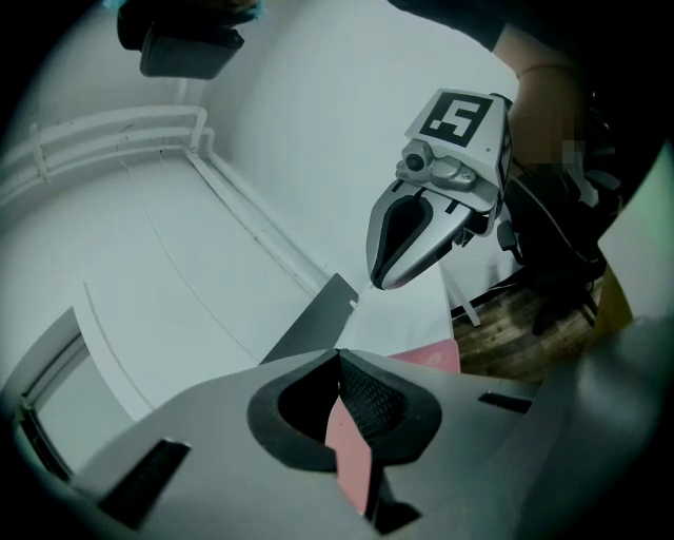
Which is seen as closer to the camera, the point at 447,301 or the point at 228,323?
the point at 447,301

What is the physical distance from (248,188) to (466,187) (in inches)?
56.64

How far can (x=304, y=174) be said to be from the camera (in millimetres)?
990

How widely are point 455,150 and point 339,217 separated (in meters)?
0.97

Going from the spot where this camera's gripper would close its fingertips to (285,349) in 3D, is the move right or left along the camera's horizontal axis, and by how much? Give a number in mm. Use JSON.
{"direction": "left", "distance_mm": 232}

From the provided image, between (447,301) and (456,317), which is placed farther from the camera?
(456,317)

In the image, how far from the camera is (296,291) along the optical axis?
39.08 inches

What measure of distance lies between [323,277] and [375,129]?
1.02m

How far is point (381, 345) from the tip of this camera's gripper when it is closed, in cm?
49.7

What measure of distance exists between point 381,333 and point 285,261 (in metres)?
0.69

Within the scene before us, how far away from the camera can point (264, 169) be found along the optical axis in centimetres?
106.5

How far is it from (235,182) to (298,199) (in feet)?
2.03

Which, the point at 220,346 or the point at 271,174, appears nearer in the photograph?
the point at 220,346

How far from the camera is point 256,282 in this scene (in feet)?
2.82

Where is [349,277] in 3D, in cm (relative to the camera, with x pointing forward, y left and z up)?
(113.7, -8.3, -5.4)

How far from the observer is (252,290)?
81.6 cm

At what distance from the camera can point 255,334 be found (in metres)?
0.70

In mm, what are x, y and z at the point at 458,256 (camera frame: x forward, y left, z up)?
(903, -801, 91)

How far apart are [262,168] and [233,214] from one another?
0.45 metres

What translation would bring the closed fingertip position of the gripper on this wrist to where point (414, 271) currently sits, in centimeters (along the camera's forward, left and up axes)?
(1.2, -5.5, 5.2)

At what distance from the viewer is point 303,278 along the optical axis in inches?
37.84

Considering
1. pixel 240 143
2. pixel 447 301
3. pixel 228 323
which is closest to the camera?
pixel 447 301

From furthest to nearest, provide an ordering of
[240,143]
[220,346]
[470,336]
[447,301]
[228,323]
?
1. [240,143]
2. [470,336]
3. [228,323]
4. [220,346]
5. [447,301]

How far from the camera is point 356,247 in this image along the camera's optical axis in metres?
1.09

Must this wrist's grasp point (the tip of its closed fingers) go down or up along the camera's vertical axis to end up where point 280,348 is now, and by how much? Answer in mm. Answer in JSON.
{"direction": "down", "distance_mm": 282}

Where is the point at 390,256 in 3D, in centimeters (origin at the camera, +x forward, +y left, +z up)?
(14.6, -5.0, 1.3)

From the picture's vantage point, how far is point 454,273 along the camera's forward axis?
95.7 cm
